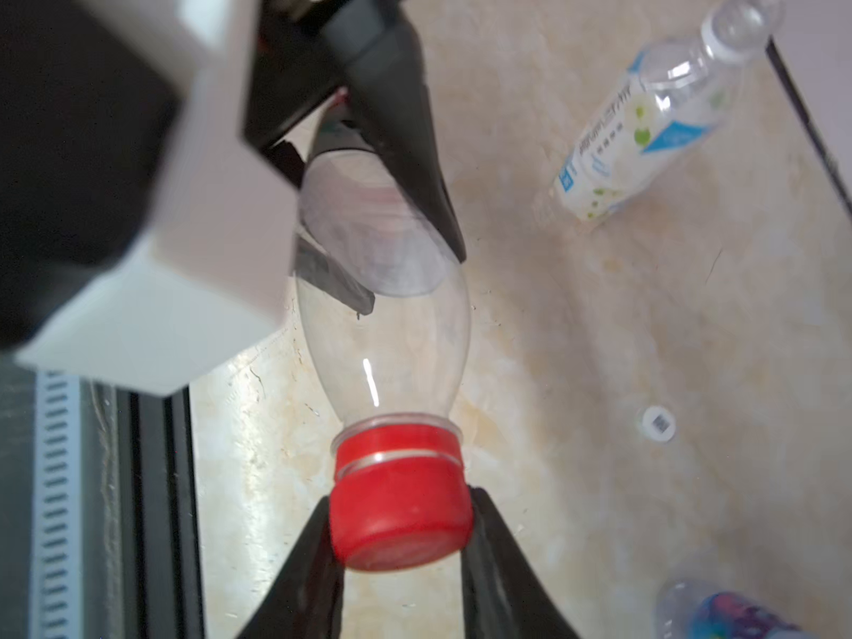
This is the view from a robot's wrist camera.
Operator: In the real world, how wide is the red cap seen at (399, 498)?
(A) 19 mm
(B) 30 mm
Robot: (B) 30 mm
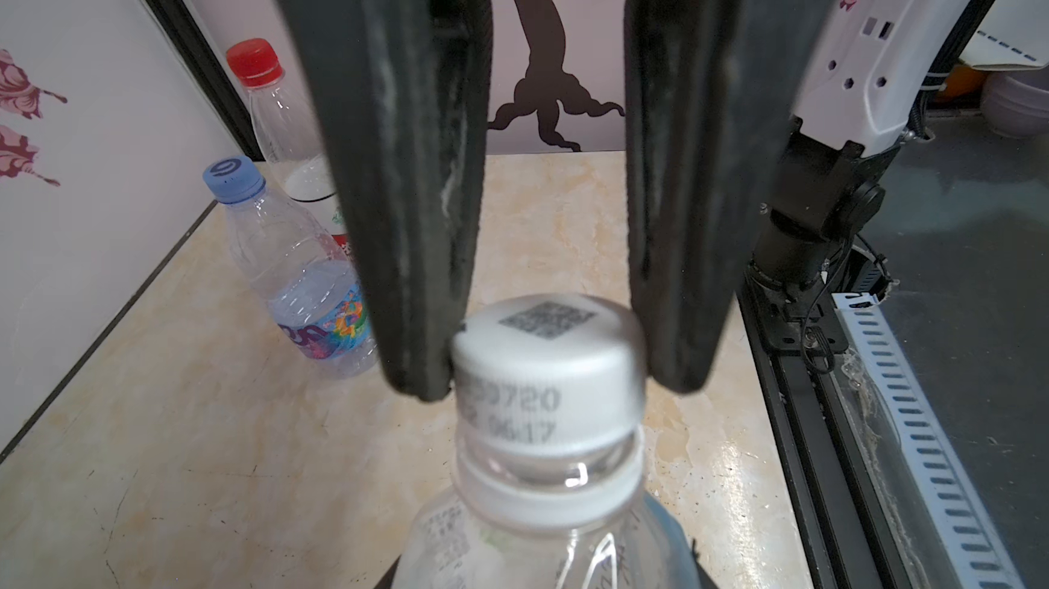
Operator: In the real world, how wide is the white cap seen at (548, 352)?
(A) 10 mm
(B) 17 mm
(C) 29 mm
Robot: (C) 29 mm
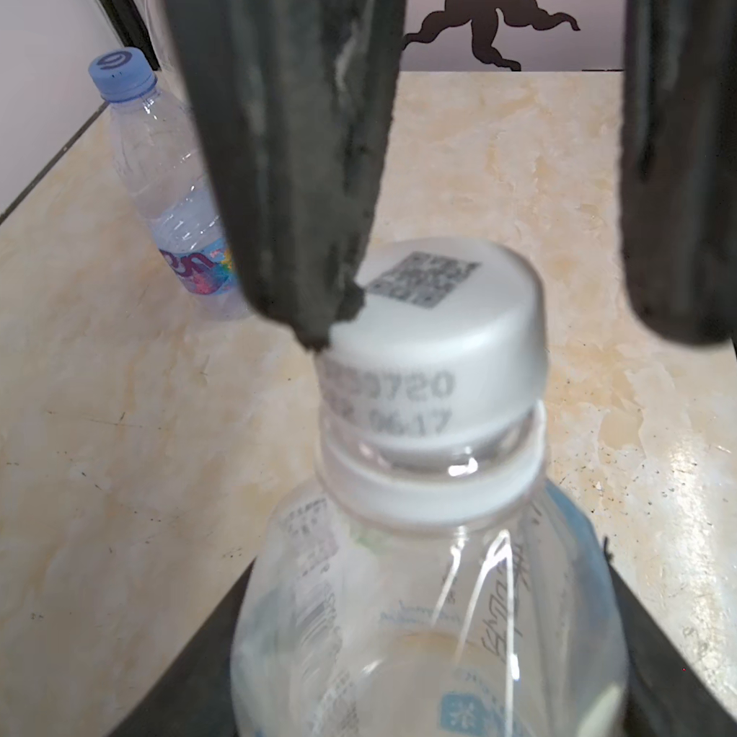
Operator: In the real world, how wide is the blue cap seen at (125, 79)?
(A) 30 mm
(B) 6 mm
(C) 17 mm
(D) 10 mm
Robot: (A) 30 mm
